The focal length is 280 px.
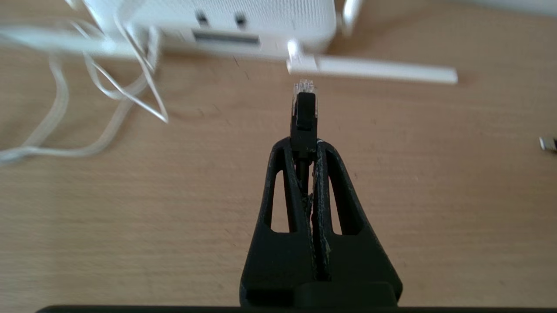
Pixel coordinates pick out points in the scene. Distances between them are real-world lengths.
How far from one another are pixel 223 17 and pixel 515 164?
319 mm

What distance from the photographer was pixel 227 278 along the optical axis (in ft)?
0.665

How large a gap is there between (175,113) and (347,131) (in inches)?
5.99

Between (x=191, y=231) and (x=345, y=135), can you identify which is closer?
(x=191, y=231)

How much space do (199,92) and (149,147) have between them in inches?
2.43

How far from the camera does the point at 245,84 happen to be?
0.249 metres

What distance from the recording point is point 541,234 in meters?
0.263

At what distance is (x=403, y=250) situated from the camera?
0.233m

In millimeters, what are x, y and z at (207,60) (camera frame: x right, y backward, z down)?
(-64, -248, -90)

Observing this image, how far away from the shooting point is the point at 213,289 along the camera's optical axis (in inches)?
7.83

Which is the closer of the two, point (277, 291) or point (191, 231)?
point (277, 291)

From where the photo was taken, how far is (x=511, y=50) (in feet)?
1.150

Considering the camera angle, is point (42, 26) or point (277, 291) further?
point (42, 26)

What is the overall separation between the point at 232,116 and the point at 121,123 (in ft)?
0.286

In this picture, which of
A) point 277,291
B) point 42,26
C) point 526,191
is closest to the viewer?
point 277,291

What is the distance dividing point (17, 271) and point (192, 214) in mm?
116

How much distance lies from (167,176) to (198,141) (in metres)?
0.037

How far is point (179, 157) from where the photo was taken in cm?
22.0

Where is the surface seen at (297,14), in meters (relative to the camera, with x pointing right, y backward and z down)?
(0.016, -0.235, -0.125)

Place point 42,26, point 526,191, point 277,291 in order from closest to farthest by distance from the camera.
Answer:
point 277,291
point 42,26
point 526,191

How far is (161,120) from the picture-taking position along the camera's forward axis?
0.225 metres

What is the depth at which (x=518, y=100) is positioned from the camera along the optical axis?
320mm

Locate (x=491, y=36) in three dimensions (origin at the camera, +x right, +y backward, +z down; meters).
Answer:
(0.271, -0.352, -0.161)
